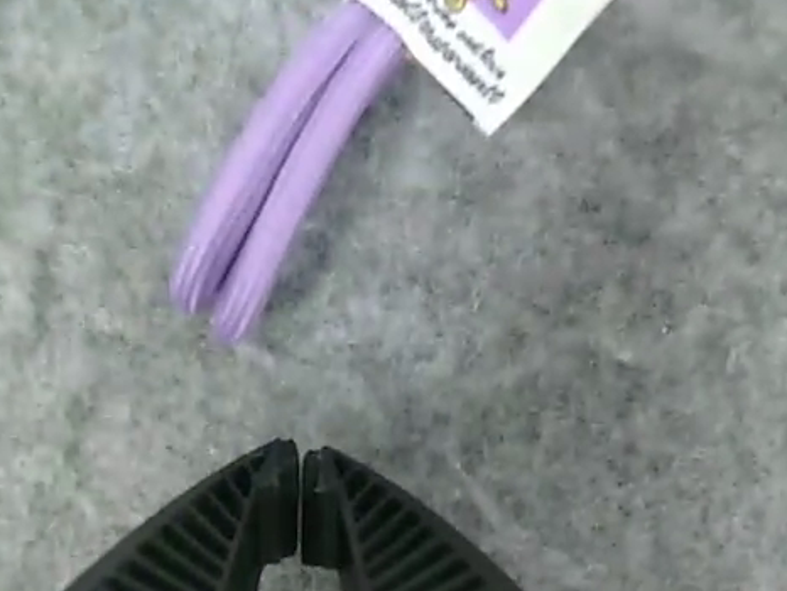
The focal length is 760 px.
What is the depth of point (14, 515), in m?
0.134
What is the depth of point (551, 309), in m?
0.147
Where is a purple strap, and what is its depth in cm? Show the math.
Position in the image: (274, 171)
Edge pixels: (201, 310), (368, 12)
Size in pixels = √((368 - 201)² + (310 - 12)²) = 342 px
Real size ≈ 6.6 cm
Distance from the camera = focal length · real size / size in pixels = 760 · 6.6 / 342 = 14.7 cm
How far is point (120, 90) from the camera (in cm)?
14.5
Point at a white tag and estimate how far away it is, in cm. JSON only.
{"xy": [488, 10], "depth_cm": 15.0}
